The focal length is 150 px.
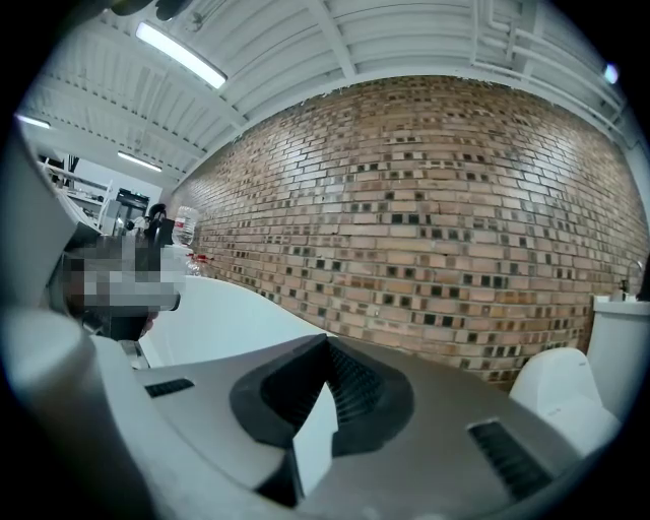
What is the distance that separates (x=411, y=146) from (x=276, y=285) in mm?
1093

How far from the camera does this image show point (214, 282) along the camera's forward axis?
769 millimetres

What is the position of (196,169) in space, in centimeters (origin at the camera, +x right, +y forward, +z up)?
(-267.1, 230.6, 179.1)

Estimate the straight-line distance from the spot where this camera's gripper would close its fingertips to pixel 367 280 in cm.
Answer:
59.3

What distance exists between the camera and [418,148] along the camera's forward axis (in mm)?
627

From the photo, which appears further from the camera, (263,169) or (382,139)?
(263,169)

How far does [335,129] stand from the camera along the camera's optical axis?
2.861 feet

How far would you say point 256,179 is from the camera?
3.767 feet

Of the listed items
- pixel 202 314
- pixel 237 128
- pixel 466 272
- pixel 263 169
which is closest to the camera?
pixel 466 272

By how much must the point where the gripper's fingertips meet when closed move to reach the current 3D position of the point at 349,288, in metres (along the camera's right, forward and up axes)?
(0.114, 0.588, -0.098)

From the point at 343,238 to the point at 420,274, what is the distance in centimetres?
38.7

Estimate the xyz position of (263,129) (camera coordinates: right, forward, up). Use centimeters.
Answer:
(-68.4, 130.1, 137.4)

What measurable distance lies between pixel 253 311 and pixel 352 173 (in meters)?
0.974

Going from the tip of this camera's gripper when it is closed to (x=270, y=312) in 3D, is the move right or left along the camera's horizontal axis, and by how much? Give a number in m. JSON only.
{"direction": "left", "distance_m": 0.312}

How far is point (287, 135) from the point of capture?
3.539 ft

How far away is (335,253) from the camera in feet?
2.462

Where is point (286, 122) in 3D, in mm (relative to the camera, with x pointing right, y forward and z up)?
(-374, 1135, 1256)

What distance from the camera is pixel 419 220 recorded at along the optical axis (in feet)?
1.967

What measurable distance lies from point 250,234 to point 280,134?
37.33 inches

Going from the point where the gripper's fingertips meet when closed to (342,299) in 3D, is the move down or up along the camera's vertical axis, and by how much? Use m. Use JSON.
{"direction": "down", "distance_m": 0.148}

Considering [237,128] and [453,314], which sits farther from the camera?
[237,128]

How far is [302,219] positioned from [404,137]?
754 mm

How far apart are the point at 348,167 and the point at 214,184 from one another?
1793 millimetres

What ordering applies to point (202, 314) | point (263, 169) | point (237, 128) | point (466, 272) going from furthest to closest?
1. point (237, 128)
2. point (263, 169)
3. point (202, 314)
4. point (466, 272)

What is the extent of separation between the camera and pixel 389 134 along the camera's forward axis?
27.73 inches

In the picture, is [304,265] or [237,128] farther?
[237,128]

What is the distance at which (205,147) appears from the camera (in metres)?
2.246
